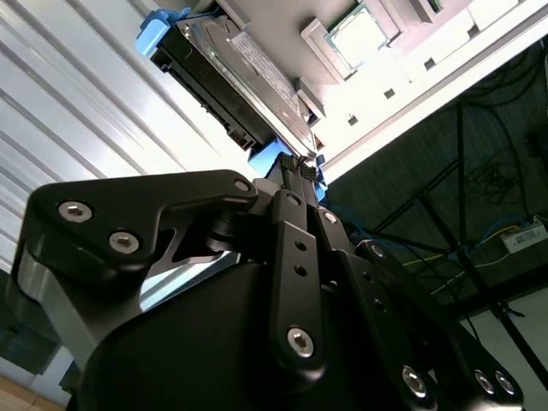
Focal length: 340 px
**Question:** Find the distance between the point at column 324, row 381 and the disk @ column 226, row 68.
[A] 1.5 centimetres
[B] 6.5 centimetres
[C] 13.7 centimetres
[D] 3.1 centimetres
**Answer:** [C]

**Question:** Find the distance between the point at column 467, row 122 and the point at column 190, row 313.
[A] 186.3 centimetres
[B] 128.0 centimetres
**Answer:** [B]

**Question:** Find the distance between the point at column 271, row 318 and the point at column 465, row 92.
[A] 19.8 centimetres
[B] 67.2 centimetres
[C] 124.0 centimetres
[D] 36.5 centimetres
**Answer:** [C]

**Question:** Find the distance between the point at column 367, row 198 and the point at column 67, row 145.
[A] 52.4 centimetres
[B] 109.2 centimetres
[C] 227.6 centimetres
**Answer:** [B]

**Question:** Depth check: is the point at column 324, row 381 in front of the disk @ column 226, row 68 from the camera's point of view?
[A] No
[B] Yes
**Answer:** [B]

